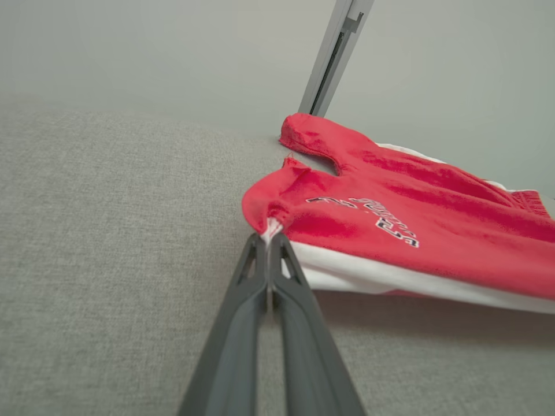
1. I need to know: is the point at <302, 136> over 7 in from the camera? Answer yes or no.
Yes.
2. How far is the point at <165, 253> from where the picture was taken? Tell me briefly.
Estimated at 6.2 in.
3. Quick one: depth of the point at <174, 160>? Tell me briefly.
9.3 in or so.
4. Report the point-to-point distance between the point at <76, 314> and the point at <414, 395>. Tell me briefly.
Just about 6.5 in.
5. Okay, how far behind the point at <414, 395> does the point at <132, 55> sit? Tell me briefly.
It's 16.1 in deeper.
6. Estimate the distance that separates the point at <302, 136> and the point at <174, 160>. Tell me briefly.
Best guess: 5.7 in.
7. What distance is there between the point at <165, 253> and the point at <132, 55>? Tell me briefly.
roughly 21.5 in
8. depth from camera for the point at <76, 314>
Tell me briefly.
4.7 in from the camera.
